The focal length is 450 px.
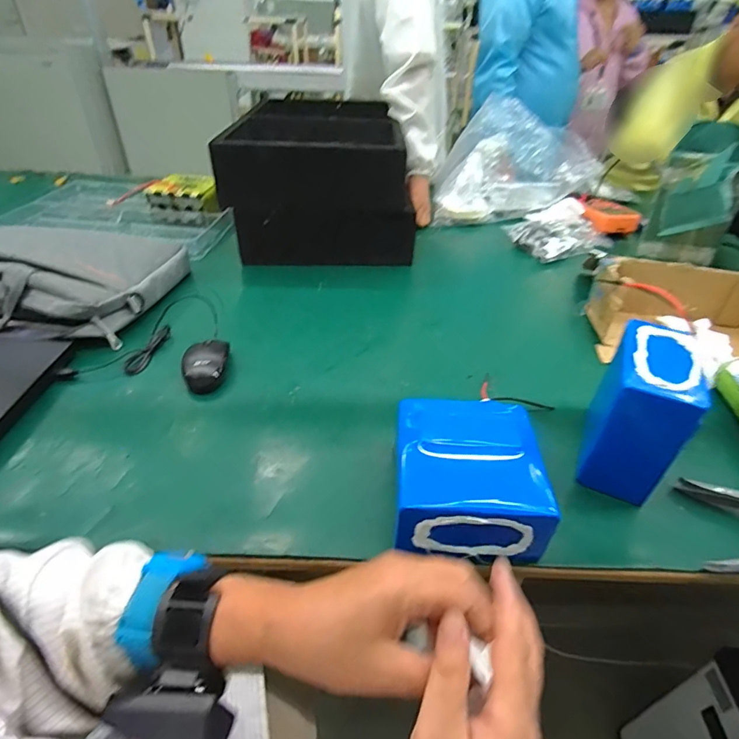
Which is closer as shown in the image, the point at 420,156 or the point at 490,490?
the point at 490,490

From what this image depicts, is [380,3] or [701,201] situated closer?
[701,201]

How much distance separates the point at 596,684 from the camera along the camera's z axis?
100.3cm

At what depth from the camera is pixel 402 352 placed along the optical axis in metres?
0.729

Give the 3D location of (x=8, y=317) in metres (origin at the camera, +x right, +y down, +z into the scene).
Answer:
(-0.553, -0.080, 0.692)

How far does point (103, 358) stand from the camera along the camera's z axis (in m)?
0.676

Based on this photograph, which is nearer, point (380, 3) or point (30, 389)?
point (30, 389)

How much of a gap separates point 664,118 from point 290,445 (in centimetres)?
158.8

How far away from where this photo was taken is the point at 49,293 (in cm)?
67.9

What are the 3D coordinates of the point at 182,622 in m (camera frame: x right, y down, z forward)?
(-0.110, 0.149, 0.266)

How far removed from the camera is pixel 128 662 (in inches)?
10.76

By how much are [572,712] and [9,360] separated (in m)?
1.281

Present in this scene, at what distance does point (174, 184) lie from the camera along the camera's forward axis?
44.43 inches

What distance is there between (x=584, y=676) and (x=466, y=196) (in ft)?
3.861

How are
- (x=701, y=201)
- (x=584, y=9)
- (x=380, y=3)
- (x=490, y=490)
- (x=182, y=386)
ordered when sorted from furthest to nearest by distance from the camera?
1. (x=584, y=9)
2. (x=380, y=3)
3. (x=701, y=201)
4. (x=182, y=386)
5. (x=490, y=490)

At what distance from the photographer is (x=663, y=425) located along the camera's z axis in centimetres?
42.6

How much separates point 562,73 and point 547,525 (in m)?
1.464

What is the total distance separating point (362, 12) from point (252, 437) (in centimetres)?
112.8

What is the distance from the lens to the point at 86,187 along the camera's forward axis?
1.252 m

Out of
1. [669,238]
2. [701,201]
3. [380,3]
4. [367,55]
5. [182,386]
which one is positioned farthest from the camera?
[367,55]

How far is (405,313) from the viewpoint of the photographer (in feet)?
2.733

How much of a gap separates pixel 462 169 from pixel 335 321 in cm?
65.3

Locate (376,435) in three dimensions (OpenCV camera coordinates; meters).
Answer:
(0.010, 0.086, 0.588)
